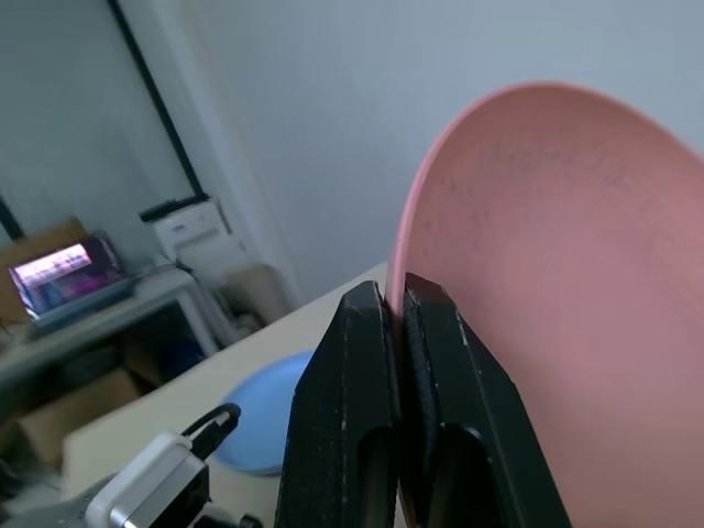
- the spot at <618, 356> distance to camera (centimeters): 14.3
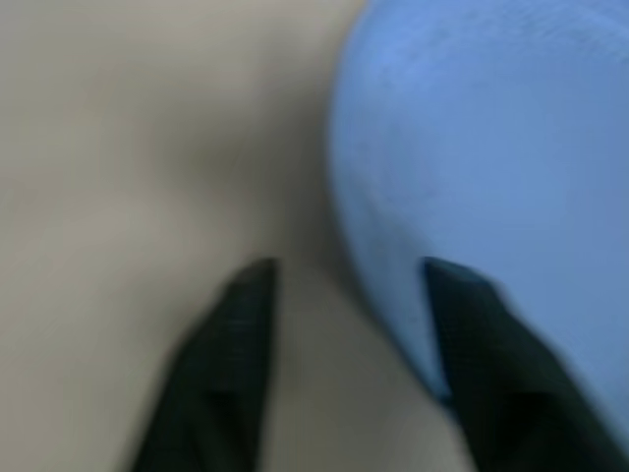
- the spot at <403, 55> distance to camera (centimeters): 13.5
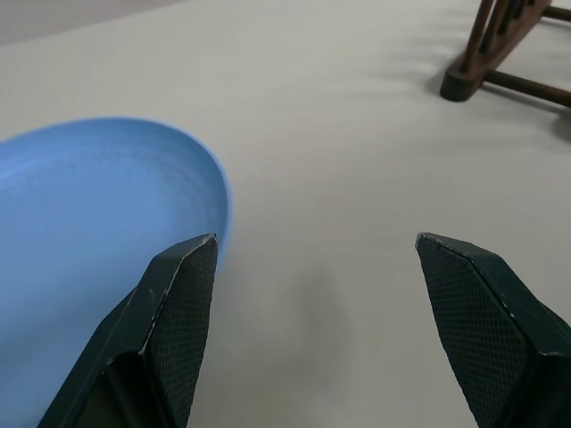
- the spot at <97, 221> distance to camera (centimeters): 19.5
